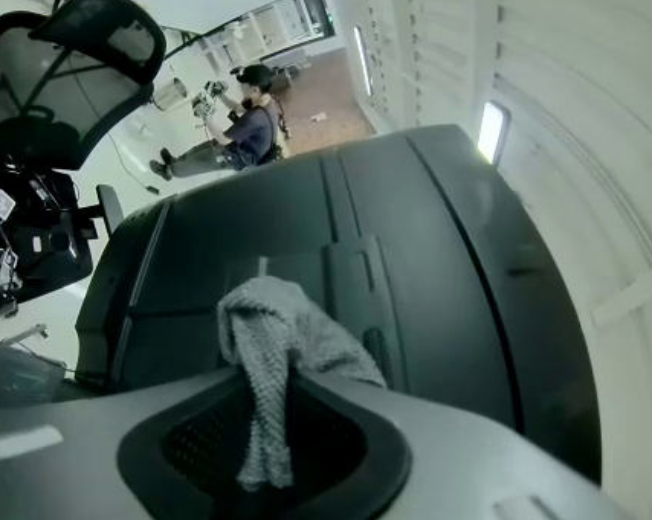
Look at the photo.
[request] Which object lies further away from the lens, the knitted cloth @ (281, 351) or the panel @ (425, 256)?
[reply] the panel
[request] Which object lies further away from the lens, the spot at (161, 189) or the spot at (145, 325)?
[reply] the spot at (161, 189)
[request] Which object lies further away from the lens, the spot at (144, 258) or the spot at (258, 353)?
[reply] the spot at (144, 258)
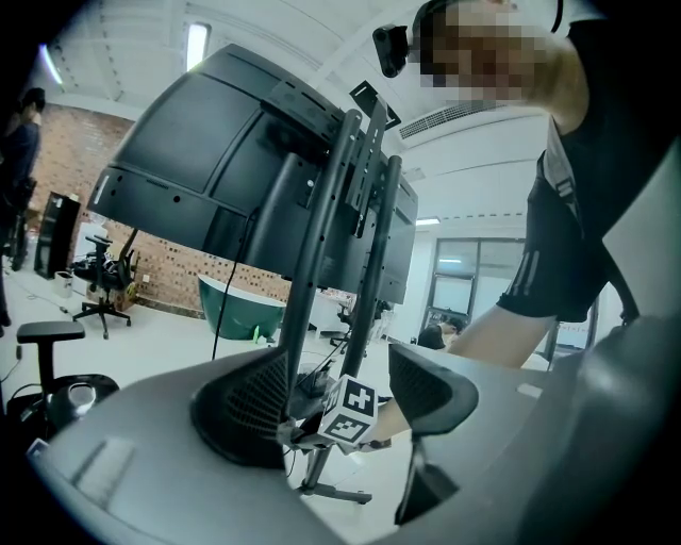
[request] Which object lies further away from the lens, the spot at (442, 133) or the poles @ (315, 265)?
[reply] the spot at (442, 133)
[request] Which object lies further away from the lens, the spot at (454, 238) or the spot at (443, 168)?
[reply] the spot at (454, 238)
[request] Which object lies further away from the lens, the spot at (333, 207) or the spot at (254, 285)?
[reply] the spot at (254, 285)
